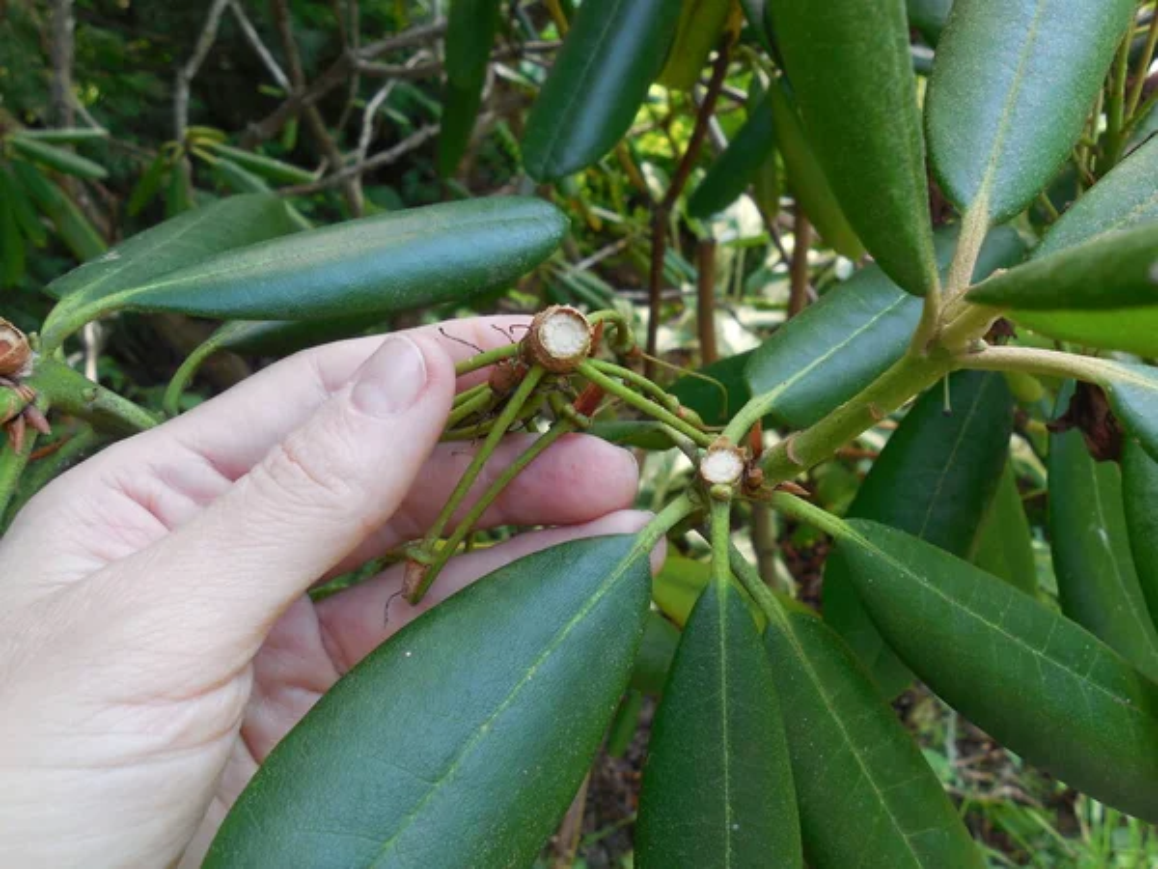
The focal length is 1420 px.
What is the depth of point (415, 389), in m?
0.266
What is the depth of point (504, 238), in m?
0.281
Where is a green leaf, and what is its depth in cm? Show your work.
Position in the image: (346, 267)
Opposite edges: (45, 329), (562, 232)
Apparent size = √((562 − 45)² + (329 − 232)²) = 526 px
Physical size ≈ 10.2 cm
Depth = focal length × physical size / apparent size = 1420 × 10.2 / 526 = 27.5 cm
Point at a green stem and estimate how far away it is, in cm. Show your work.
Position in the image: (855, 416)
Opposite edges: (765, 476), (948, 354)
Apparent size = √((948 − 765)² + (476 − 354)²) = 220 px
Physical size ≈ 3.8 cm
Depth = focal length × physical size / apparent size = 1420 × 3.8 / 220 = 24.5 cm
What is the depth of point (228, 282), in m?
0.273
